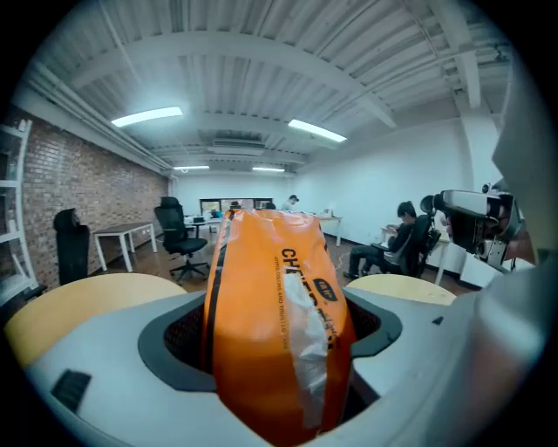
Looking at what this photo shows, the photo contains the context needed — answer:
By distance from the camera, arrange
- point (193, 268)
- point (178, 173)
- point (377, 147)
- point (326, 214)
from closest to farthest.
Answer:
point (193, 268)
point (377, 147)
point (326, 214)
point (178, 173)

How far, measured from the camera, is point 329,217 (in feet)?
9.923

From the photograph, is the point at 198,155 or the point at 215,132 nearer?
the point at 215,132

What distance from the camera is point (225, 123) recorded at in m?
2.170

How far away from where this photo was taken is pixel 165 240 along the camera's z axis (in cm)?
151.5

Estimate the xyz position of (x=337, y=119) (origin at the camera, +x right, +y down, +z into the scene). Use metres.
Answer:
(1.240, -2.177, 2.207)

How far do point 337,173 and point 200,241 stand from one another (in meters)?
3.654

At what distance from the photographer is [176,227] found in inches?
66.95

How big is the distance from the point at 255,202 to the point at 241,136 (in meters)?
2.869

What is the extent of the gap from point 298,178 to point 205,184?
3790mm

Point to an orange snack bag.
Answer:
[261, 331]

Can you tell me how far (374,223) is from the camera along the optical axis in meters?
2.581

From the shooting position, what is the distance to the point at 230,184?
16.629 feet

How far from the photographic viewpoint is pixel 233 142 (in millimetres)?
3102

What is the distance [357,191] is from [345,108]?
1.855 m

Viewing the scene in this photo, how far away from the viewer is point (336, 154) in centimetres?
331.2

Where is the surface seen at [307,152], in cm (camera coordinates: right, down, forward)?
(99.2, -244.3, 418.7)

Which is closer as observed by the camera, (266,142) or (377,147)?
(377,147)
